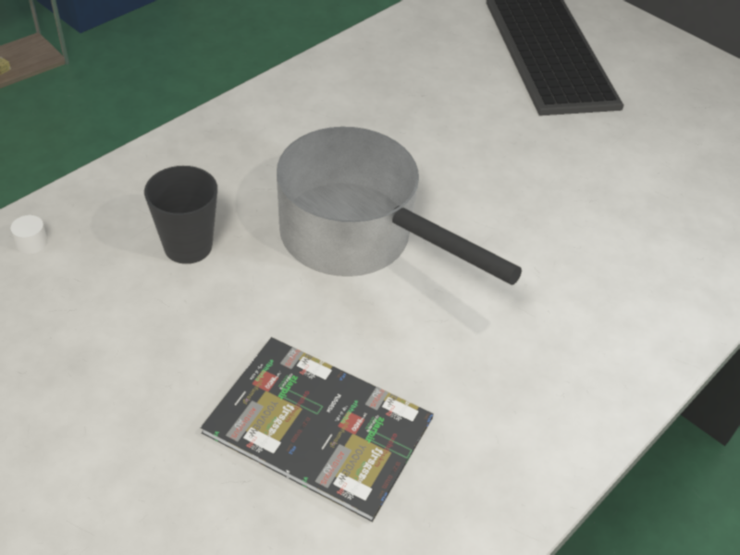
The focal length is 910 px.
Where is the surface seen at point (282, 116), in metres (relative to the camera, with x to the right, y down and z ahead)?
(-0.124, -0.230, 1.300)

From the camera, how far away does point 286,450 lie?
3.043 feet

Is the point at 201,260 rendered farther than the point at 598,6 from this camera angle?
No

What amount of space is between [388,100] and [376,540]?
0.689m

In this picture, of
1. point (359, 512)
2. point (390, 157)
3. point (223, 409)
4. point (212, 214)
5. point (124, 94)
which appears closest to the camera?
point (359, 512)

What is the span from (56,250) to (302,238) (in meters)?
0.300

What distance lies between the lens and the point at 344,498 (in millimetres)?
896

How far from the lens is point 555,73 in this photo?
1382 millimetres

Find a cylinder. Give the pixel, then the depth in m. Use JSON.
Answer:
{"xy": [29, 234], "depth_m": 1.079}

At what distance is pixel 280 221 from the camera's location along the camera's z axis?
1.113 metres

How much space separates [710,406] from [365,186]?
3.571 feet

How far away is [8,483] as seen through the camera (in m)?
0.896

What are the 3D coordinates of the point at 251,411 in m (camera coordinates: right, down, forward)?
(-0.124, 0.140, 0.956)

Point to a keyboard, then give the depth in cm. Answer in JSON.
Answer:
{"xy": [553, 57], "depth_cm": 140.9}

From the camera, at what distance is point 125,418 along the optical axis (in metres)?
0.953

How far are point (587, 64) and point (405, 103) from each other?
0.299m

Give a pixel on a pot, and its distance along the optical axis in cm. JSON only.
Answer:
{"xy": [360, 191], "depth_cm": 120.1}

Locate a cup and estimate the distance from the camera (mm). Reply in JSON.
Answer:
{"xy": [183, 196], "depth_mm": 1103}

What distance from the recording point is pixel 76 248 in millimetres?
1107

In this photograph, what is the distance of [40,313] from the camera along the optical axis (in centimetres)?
103.8

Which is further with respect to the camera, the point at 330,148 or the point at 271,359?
the point at 330,148
